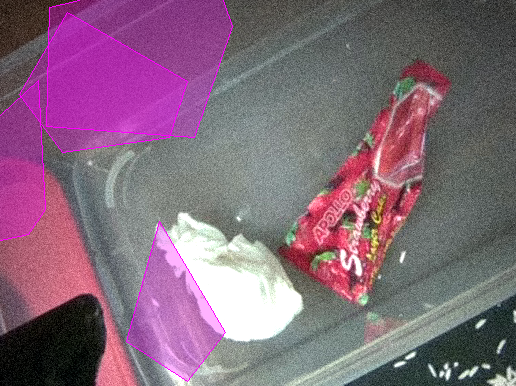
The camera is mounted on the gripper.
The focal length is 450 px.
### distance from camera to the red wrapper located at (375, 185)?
24.5 cm.

